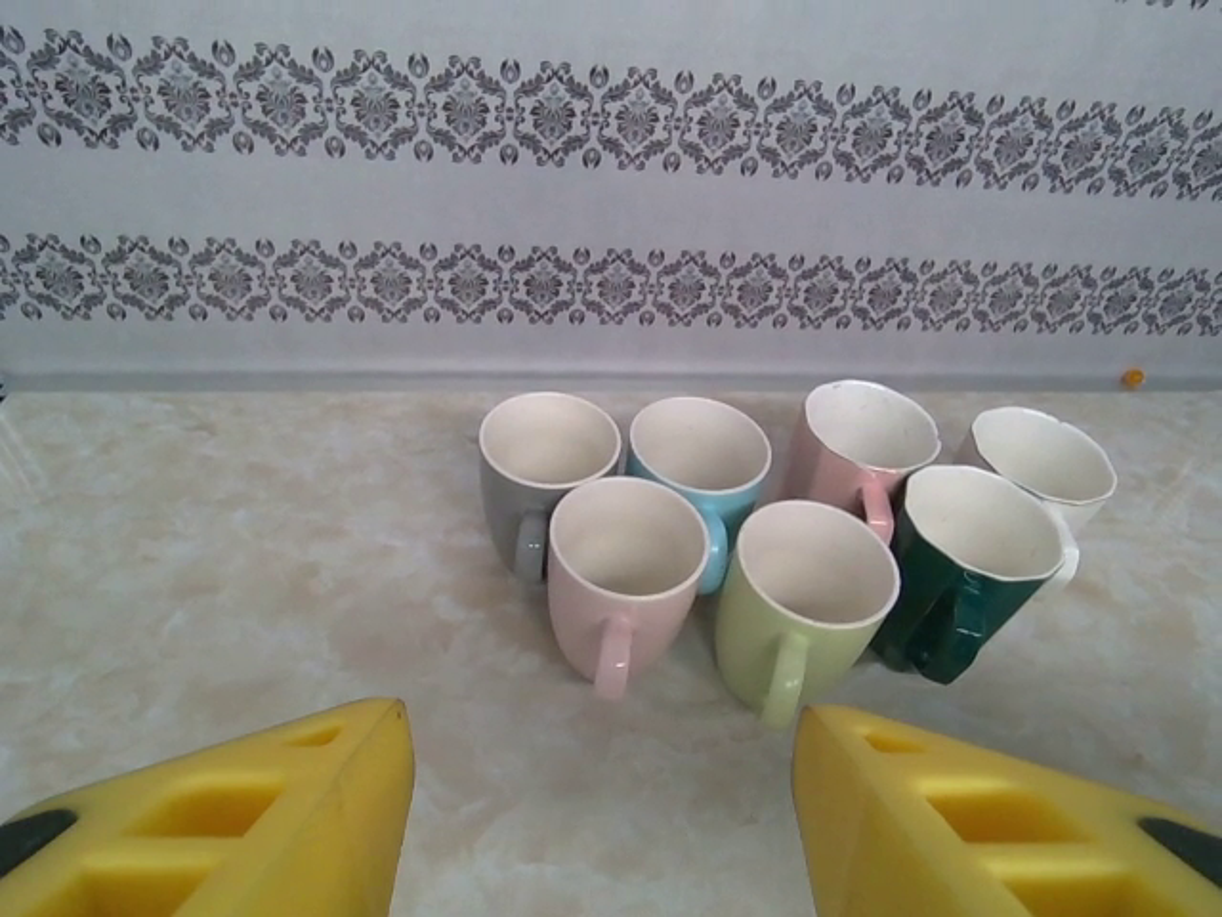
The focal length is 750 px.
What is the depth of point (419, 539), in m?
0.493
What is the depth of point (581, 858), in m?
0.360
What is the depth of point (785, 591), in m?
0.417
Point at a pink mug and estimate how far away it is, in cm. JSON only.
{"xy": [619, 562], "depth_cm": 42.5}
